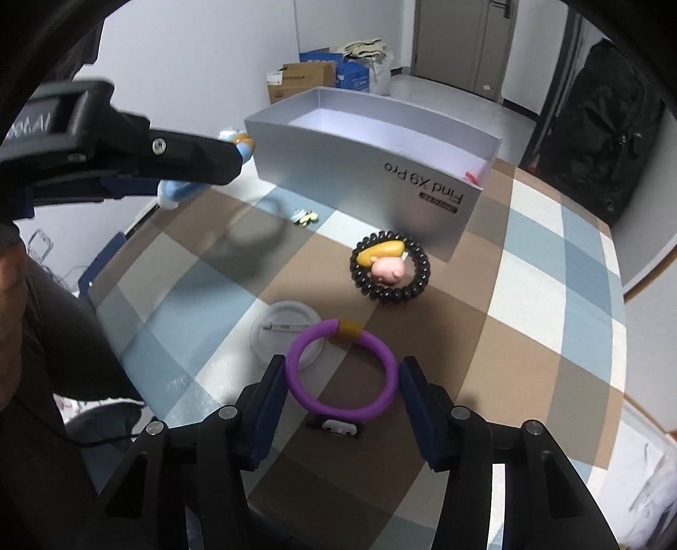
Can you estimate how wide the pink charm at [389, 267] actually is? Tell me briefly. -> Somewhere near 0.7 in.
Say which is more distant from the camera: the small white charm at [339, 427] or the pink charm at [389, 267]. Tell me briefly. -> the pink charm
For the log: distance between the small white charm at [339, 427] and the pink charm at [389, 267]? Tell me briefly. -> Roughly 3.3 in in a straight line.
